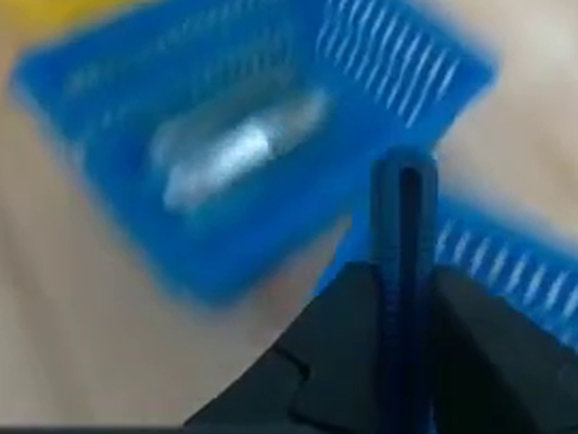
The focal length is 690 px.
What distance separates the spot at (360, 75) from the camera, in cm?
about 32.1 centimeters
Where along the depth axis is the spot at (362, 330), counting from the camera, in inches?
about 3.2 inches
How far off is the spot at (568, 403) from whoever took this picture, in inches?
about 2.4 inches
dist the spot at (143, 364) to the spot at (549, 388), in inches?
about 8.1 inches
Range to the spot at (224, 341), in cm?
about 25.8 centimeters
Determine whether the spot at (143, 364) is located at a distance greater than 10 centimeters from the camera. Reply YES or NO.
YES
